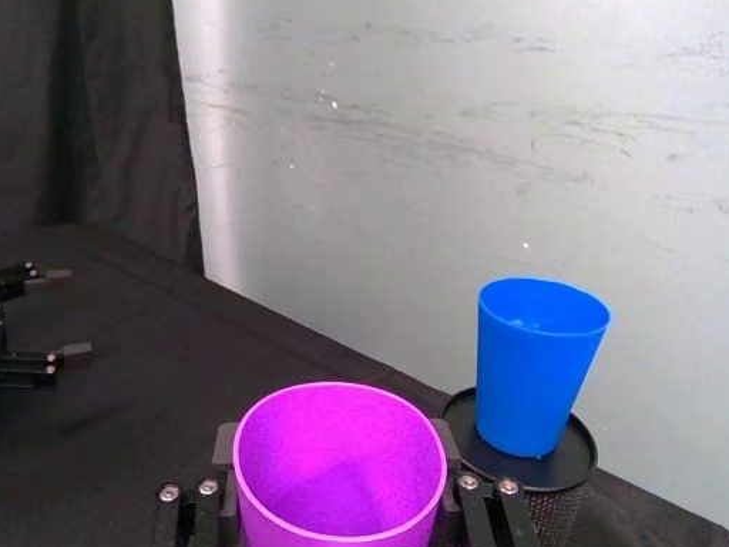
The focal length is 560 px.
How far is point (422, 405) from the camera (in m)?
0.484
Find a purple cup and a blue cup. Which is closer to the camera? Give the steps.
Purple cup: pixel (341, 465), depth ~ 16.5 cm
Blue cup: pixel (517, 381), depth ~ 27.8 cm
Comparison: 16.5 < 27.8
Answer: purple cup
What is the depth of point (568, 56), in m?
0.620
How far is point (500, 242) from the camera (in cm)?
74.1
